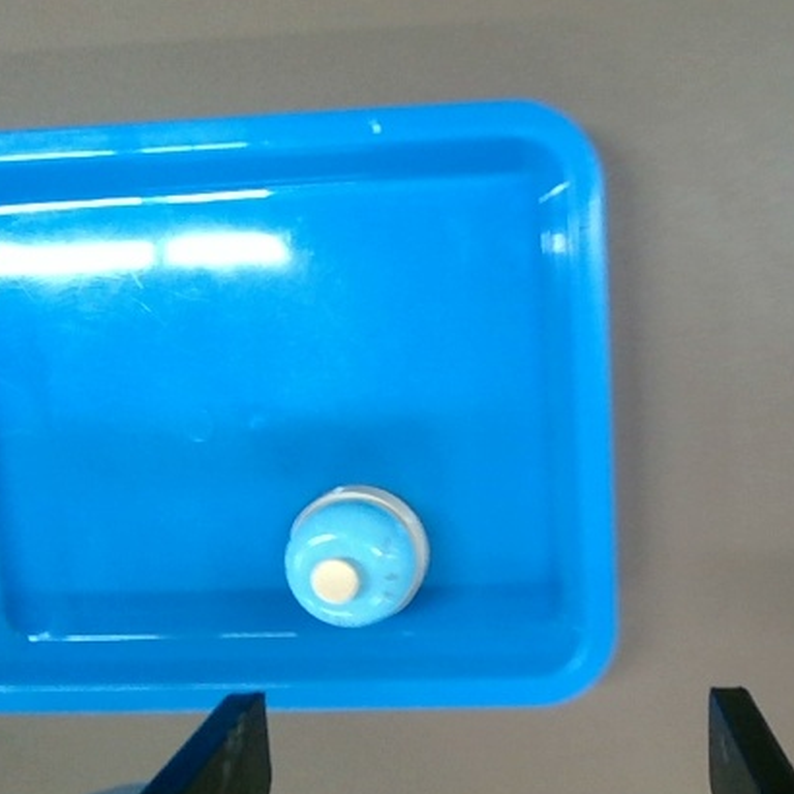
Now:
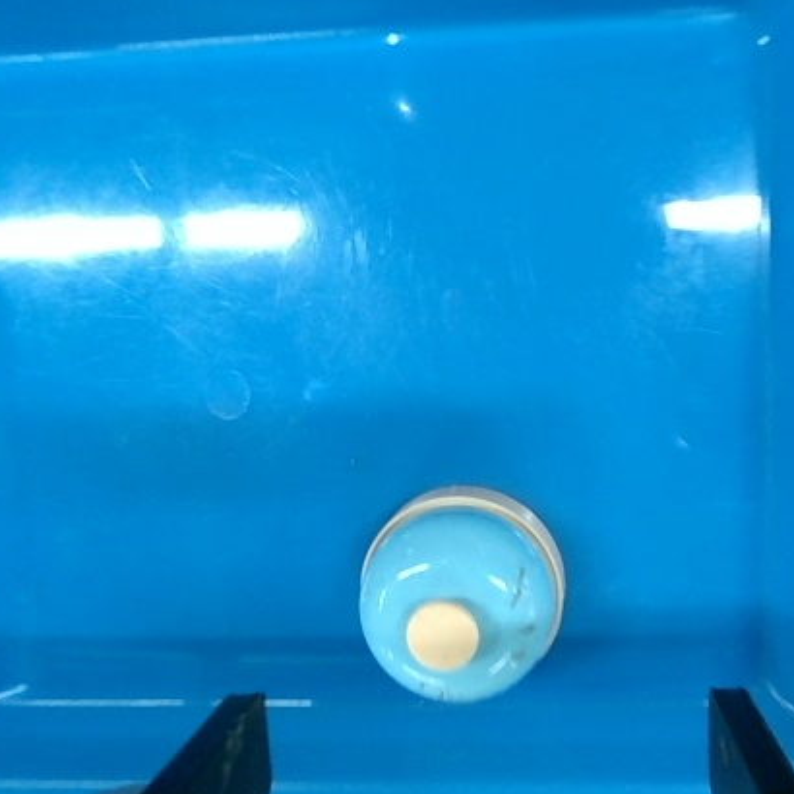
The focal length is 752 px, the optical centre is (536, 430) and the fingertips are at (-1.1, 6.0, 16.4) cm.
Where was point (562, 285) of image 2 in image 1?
[420, 348]
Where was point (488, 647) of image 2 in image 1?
[365, 589]
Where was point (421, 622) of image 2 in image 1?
[321, 574]
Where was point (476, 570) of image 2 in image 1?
[357, 540]
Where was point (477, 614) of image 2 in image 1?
[357, 568]
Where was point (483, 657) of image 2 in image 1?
[361, 595]
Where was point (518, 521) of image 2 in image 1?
[389, 507]
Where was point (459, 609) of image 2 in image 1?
[346, 564]
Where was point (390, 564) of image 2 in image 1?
[304, 536]
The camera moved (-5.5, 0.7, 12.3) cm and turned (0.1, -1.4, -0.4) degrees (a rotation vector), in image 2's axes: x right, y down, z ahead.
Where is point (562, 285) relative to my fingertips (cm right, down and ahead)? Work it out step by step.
In image 1: (420, 348)
Lens distortion: small
Without the rotation = (420, 348) rotated by (-0.1, 1.4, 0.4) degrees = (439, 349)
Parallax in x = 439 - 562 = -123 px
Pixels from centre = 439 - 536 = -97 px
Depth = (focal length * move right - pixels from centre * move ahead) / parallax = (752 * (-5.5) - (-97) * 12.3) / (-123) = (-4136 - (-1193.1)) / (-123) = -2942.9 / (-123) = 23.9 cm
Right of the camera = (x - centre x) * depth / focal length = (562 - 536) * 23.9 / 752 = 0.8 cm
Down from the camera = (y - centre y) * depth / focal length = (285 - 430) * 23.9 / 752 = -4.6 cm
From the fingertips = (right, down, depth) - fingertips = (0.8, -4.6, 23.9) - (-1.1, 6.0, 16.4) = (1.9, -10.6, 7.5) cm
Between the fingers? no
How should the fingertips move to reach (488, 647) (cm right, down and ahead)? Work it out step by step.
In image 1: (365, 589)
Lens distortion: small
Without the rotation = (365, 589) rotated by (-0.1, 1.4, 0.4) degrees = (383, 588)
Parallax in x = 383 - 488 = -105 px
Pixels from centre = 383 - 536 = -153 px
Depth = (focal length * move right - pixels from centre * move ahead) / parallax = (752 * (-5.5) - (-153) * 12.3) / (-105) = (-4136 - (-1881.9)) / (-105) = -2254.1 / (-105) = 21.5 cm
Right of the camera = (x - centre x) * depth / focal length = (488 - 536) * 21.5 / 752 = -1.4 cm
Down from the camera = (y - centre y) * depth / focal length = (647 - 430) * 21.5 / 752 = 6.2 cm
From the fingertips = (right, down, depth) - fingertips = (-1.4, 6.2, 21.5) - (-1.1, 6.0, 16.4) = (-0.3, 0.2, 5.1) cm
Between the fingers? no
